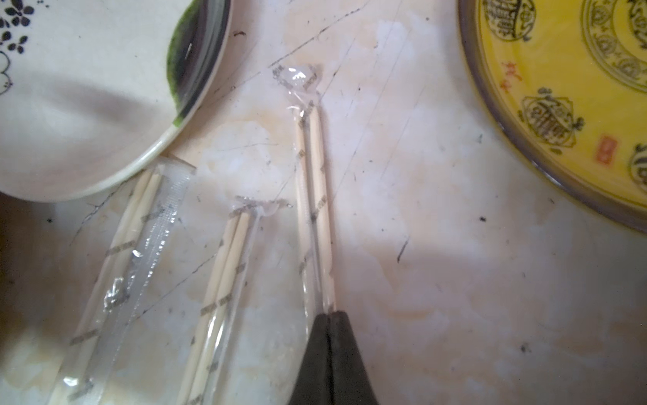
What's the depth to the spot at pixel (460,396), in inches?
roughly 3.9 inches
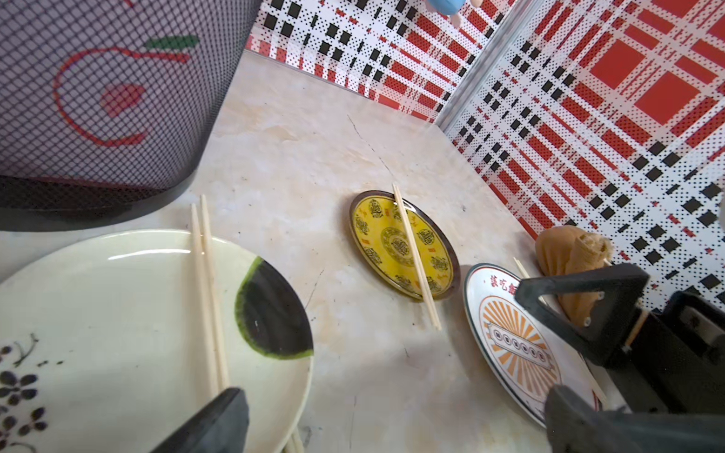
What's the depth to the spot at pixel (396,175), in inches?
roughly 19.5 inches
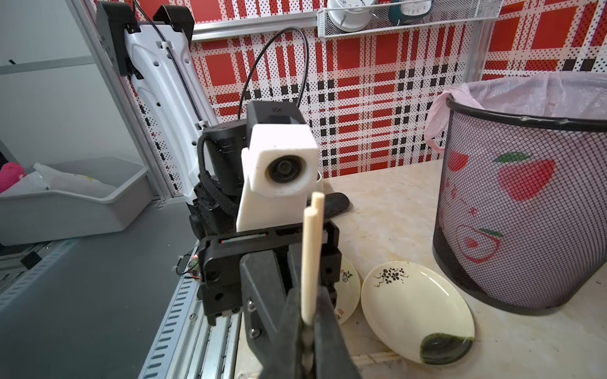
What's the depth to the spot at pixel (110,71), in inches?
roughly 20.9 inches
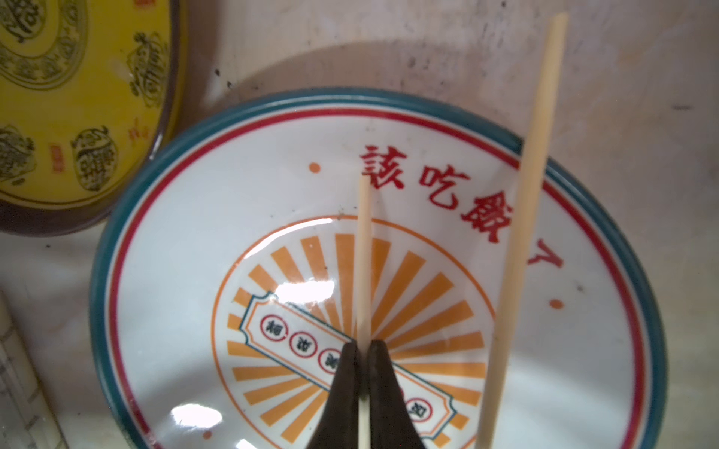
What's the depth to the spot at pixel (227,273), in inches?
roughly 4.1 inches
